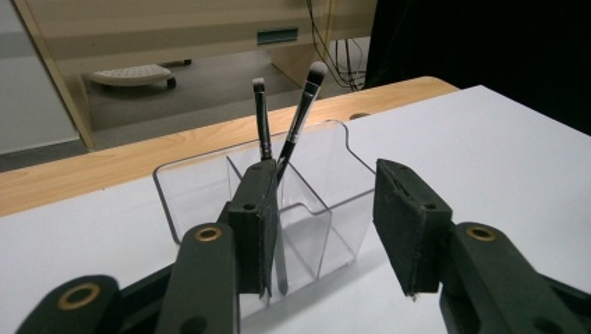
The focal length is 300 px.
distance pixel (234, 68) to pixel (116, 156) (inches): 69.7
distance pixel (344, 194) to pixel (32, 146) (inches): 55.4
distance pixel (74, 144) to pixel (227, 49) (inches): 29.7
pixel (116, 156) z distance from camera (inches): 14.0
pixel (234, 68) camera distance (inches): 78.6
